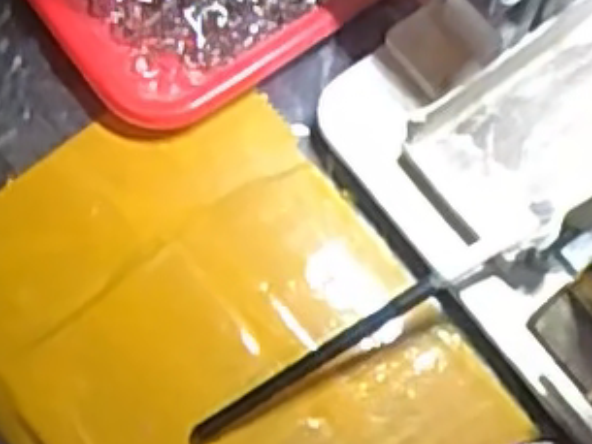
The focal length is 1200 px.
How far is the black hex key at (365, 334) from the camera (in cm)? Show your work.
Edge pixels: (189, 436), (534, 234)
Physical size ~ 12.3 cm
Apparent size = sqrt((534 - 189)**2 + (436 - 234)**2) = 400 px
Distance = focal length * physical size / apparent size = 1200 * 12.3 / 400 = 36.9 cm
